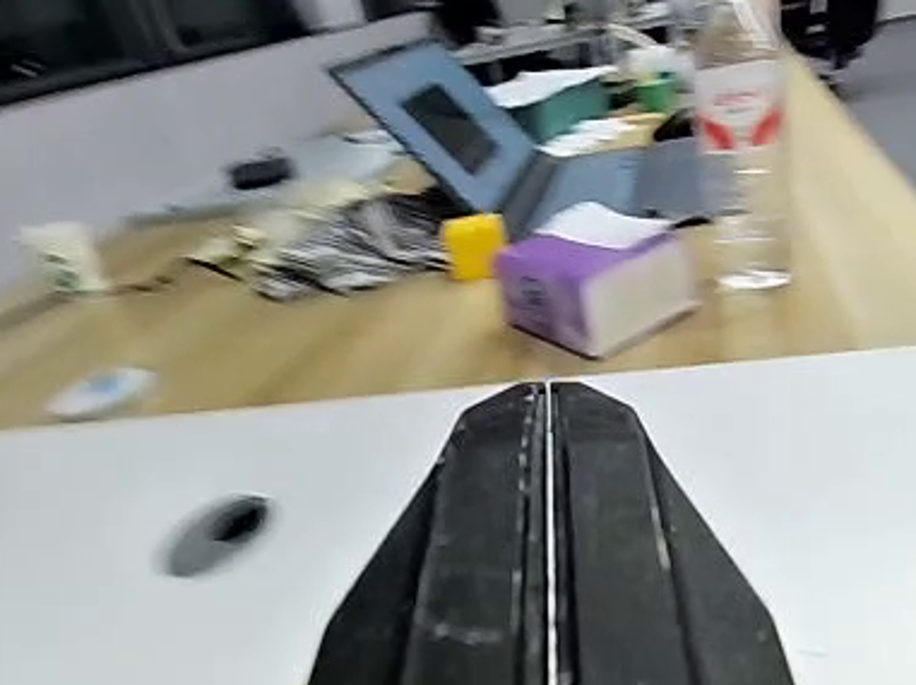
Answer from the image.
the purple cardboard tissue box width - 138 mm
